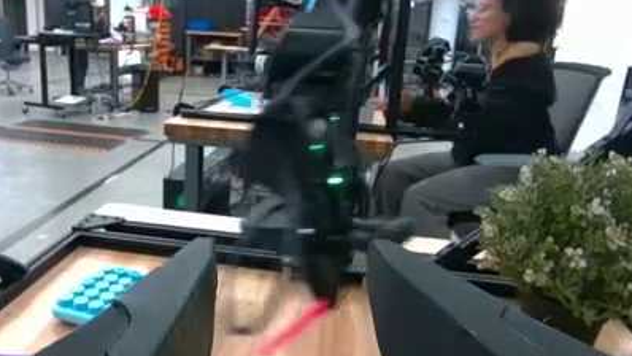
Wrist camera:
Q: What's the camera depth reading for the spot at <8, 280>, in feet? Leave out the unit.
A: 1.9
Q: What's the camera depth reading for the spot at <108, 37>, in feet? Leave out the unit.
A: 16.9
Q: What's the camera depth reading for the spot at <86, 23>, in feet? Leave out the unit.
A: 16.9
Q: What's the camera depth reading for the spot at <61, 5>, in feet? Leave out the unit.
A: 16.7
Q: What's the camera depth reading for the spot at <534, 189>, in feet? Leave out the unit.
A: 1.8
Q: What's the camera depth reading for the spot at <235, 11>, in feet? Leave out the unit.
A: 17.1
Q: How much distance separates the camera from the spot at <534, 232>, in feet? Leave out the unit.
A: 1.7
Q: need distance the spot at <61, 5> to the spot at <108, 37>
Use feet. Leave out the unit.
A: 2.0
